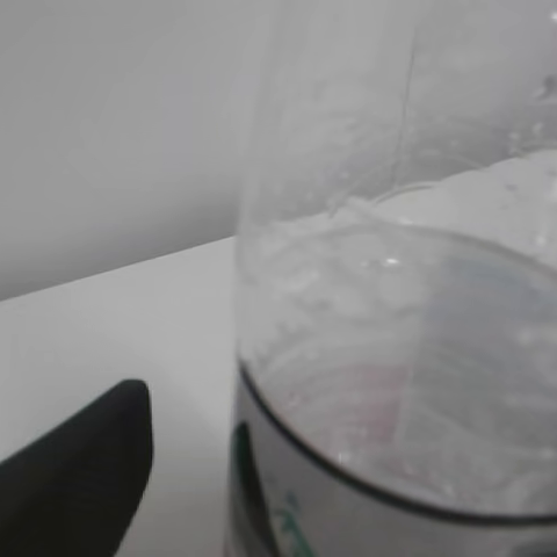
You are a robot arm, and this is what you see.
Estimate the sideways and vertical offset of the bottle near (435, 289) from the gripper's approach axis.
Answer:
Move the gripper 5.3 cm to the right and 6.7 cm down.
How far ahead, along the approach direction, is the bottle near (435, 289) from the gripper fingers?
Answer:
21.1 cm in the pointing direction.
